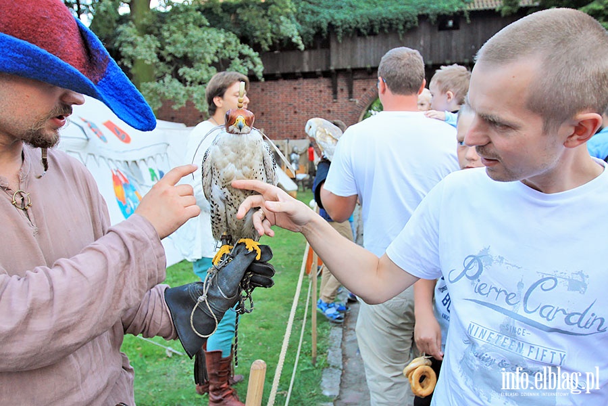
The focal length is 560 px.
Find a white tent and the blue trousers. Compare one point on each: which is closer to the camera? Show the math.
White tent: at (127, 159), depth ≈ 481.3 cm
Blue trousers: at (225, 321), depth ≈ 260.9 cm
Comparison: 260.9 < 481.3
Answer: blue trousers
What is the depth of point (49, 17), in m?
1.242
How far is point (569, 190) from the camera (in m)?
1.314
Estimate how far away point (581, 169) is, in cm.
132.7
